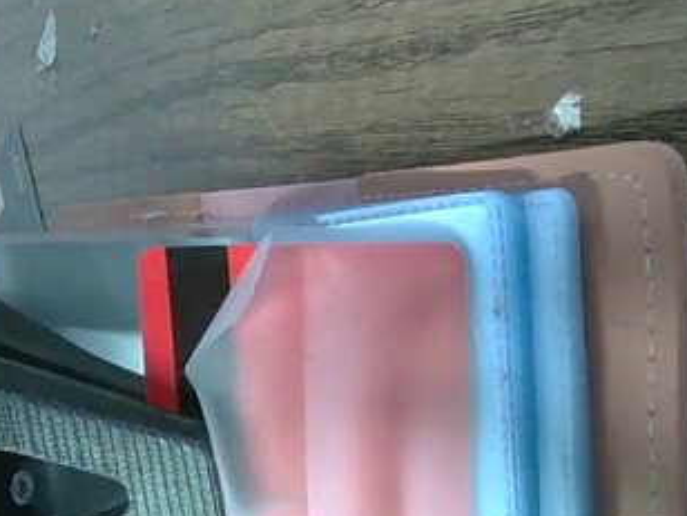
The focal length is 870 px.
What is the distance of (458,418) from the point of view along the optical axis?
104 mm

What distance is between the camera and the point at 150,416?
132mm

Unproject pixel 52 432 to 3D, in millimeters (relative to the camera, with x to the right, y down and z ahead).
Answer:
(-43, 26, 130)

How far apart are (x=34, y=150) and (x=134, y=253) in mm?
126

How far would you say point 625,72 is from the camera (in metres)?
0.102

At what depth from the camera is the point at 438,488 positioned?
10.6 centimetres

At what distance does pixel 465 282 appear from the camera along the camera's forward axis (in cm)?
10.2

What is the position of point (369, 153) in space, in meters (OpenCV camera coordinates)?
(0.004, -0.017, 0.140)

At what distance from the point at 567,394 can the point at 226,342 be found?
0.172 ft

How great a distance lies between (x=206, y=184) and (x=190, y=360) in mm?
58

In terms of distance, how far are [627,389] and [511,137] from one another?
3.9 centimetres

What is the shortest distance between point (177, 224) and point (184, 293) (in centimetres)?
4.3

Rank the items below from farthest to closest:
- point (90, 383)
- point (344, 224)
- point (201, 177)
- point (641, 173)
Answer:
point (201, 177) > point (90, 383) > point (344, 224) > point (641, 173)

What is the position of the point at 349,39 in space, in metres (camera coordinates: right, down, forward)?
(0.001, -0.035, 0.142)

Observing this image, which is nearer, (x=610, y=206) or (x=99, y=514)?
(x=610, y=206)

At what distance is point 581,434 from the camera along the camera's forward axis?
0.095 metres

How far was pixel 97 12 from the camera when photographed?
0.217m

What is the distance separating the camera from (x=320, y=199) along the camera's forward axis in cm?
14.6

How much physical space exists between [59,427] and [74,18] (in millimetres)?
133

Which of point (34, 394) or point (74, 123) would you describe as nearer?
point (34, 394)

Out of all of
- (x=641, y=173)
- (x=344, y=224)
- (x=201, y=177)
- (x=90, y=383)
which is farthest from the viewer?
(x=201, y=177)

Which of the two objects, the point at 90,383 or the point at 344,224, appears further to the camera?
the point at 90,383

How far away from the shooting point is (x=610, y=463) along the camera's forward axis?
0.096 metres
